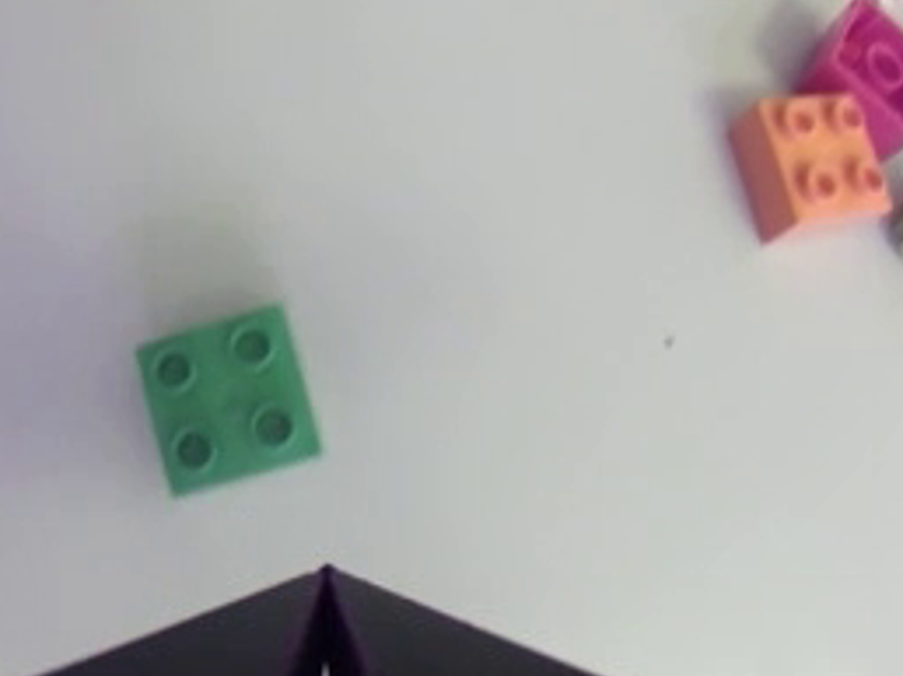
Prompt: Which image direction, right or left, takes a centred tool toward the small green brick at x=229, y=394?
Response: left

Prompt: Should the operator aim the camera further left or right to push the small green brick at x=229, y=394 out of the frame sooner?
Response: right

